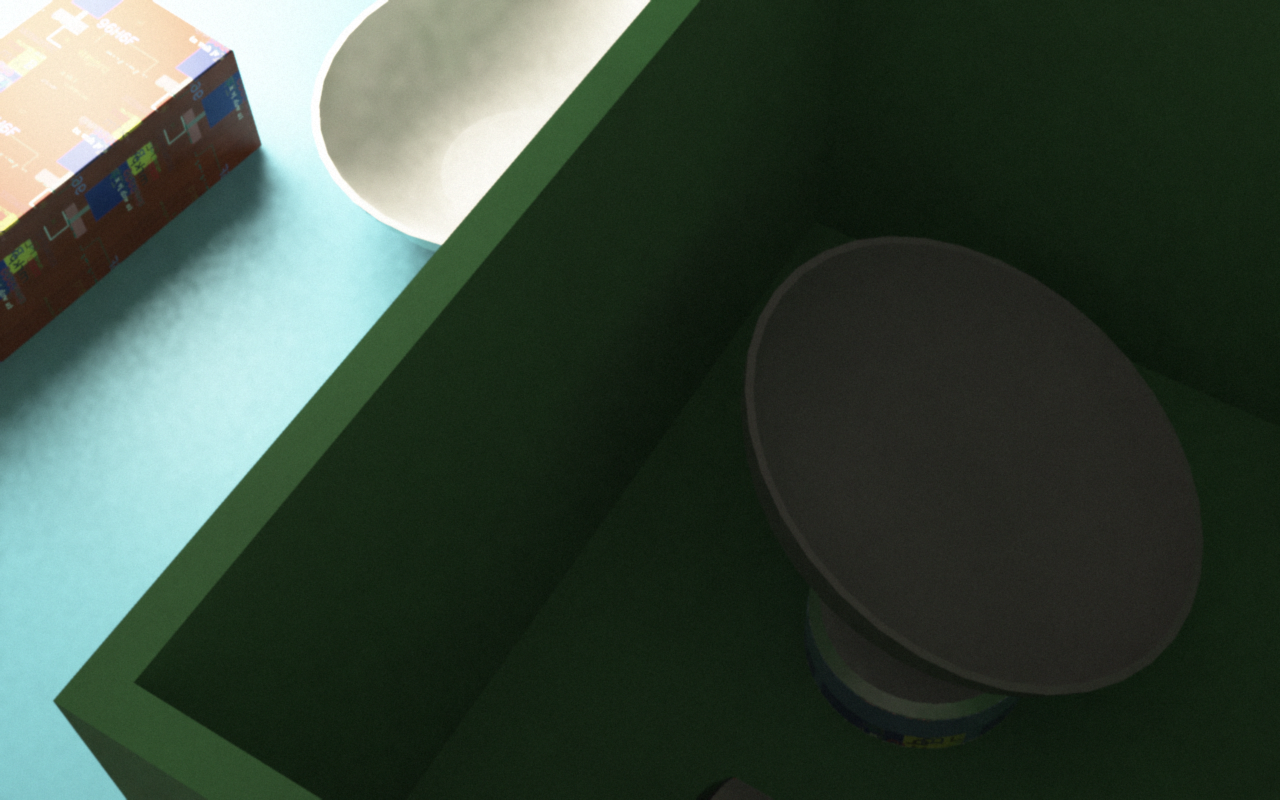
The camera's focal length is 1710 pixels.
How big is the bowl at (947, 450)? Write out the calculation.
Physical size: about 17.6 cm
Endpoints: (781, 284), (1155, 658)
Size in pixels = sqrt((1155 - 781)^2 + (658 - 284)^2) = 529 px
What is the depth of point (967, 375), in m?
0.650
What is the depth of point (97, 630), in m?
0.660
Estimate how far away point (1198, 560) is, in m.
0.597
